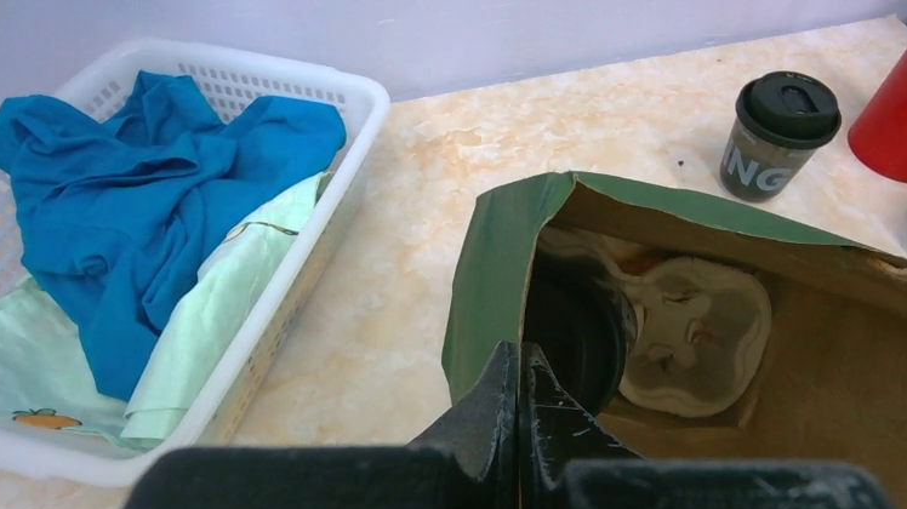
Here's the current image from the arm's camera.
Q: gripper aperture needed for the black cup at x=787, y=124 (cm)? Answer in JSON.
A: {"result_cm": 8.1}
